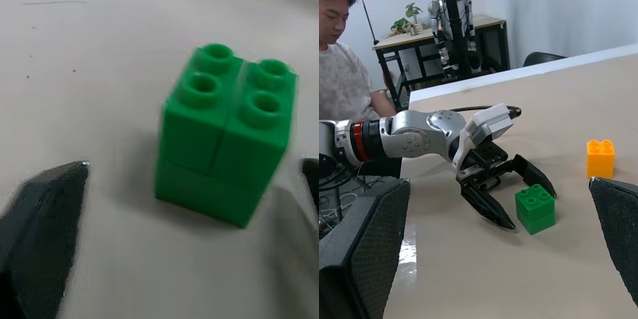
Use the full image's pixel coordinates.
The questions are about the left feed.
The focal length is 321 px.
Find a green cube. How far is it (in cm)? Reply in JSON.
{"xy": [229, 134], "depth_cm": 8.2}
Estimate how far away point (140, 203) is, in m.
0.110
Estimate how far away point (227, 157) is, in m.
0.088
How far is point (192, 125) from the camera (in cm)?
8.3
